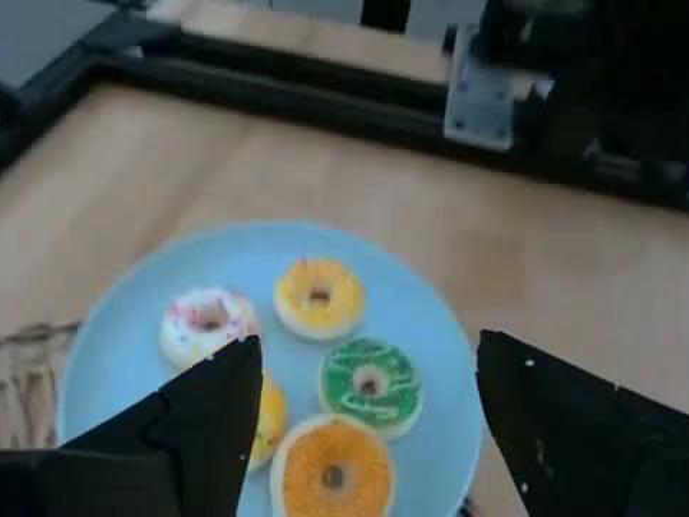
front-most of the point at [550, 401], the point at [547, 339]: the point at [550, 401]
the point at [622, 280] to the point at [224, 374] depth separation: 19.1 centimeters
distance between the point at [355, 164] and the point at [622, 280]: 17.3 centimeters
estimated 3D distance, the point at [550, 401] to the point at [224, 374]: 5.5 centimeters
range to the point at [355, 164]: 30.8 centimeters
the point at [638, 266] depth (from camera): 27.9 centimeters
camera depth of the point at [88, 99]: 32.1 centimeters
